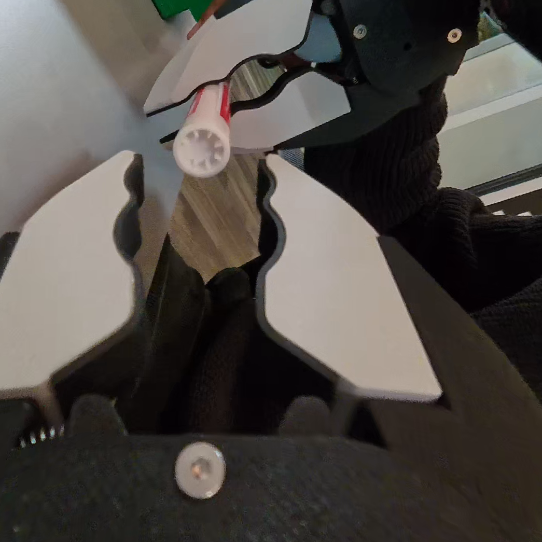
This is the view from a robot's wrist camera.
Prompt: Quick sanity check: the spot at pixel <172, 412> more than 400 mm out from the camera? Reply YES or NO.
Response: NO

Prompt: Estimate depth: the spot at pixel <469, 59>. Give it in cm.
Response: approximately 363.6 cm

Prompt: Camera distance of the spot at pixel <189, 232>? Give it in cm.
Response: approximately 189.0 cm

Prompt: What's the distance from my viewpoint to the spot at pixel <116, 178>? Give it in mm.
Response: approximately 104 mm

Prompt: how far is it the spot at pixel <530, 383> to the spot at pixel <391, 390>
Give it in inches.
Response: approximately 9.3 in

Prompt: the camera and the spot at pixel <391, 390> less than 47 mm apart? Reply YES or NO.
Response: NO

